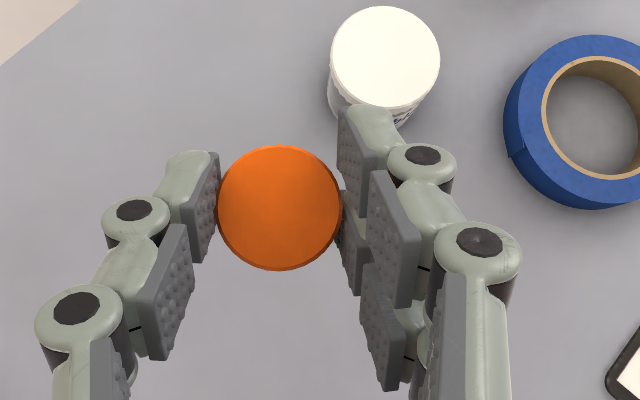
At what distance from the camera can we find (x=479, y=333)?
0.078 meters

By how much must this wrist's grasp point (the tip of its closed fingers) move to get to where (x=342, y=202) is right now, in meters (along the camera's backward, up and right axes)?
(-0.004, -0.002, 0.017)

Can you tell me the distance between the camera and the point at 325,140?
1.170 feet

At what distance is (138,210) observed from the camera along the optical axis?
0.397 ft

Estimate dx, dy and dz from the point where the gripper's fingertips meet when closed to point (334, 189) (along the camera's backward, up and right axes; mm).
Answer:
(1, 1, 15)

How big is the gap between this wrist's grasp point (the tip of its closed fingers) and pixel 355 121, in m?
0.030

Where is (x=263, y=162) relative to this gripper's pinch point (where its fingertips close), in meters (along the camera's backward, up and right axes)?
(0.001, 0.008, -0.004)

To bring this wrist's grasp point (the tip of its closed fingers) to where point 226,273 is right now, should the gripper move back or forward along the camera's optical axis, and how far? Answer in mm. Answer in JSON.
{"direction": "forward", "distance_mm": 192}

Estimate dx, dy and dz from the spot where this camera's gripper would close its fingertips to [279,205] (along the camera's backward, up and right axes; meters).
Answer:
(0.002, -0.003, 0.000)

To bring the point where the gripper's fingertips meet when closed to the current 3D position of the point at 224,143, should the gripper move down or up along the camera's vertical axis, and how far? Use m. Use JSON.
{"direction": "up", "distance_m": 0.035}

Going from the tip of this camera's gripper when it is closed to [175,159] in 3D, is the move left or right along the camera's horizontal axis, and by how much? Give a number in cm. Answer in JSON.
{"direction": "left", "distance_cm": 2.7}

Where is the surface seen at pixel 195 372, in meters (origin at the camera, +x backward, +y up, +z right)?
(-0.326, -0.104, -0.075)

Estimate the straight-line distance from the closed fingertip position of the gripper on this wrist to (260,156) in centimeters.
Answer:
1.1

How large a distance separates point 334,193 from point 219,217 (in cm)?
3.1

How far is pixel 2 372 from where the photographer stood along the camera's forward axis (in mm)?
320

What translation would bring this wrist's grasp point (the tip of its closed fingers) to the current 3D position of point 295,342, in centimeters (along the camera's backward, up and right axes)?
(-18.7, -8.9, -0.4)

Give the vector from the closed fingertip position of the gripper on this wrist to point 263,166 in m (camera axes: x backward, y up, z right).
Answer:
(0.001, 0.007, -0.004)

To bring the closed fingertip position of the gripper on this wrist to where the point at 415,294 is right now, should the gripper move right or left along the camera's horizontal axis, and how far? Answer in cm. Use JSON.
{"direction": "right", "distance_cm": 3.0}

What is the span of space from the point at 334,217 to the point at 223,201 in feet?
0.097

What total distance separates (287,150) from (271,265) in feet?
0.101
